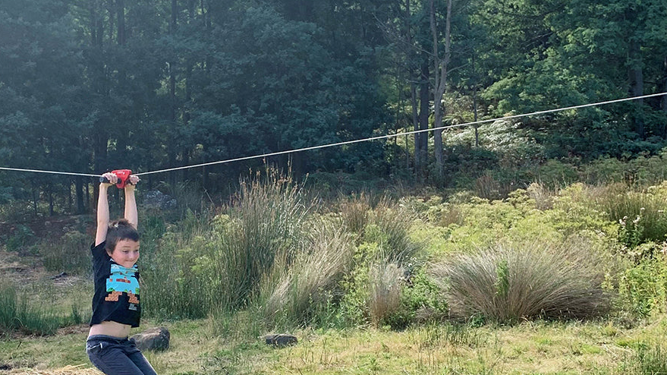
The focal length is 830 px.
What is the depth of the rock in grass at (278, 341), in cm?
771.1
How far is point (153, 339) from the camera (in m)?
7.95
